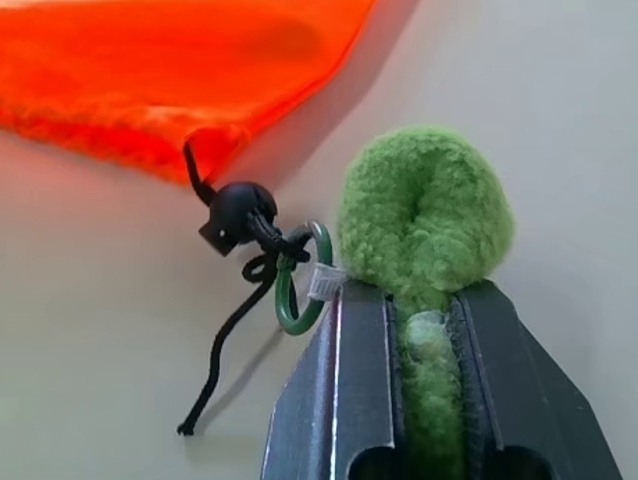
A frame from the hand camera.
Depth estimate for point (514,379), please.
Roughly 63 mm.
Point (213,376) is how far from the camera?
Looks like 138 mm.
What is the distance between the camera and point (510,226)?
Approximately 89 mm.
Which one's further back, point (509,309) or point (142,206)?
Point (142,206) is deeper.
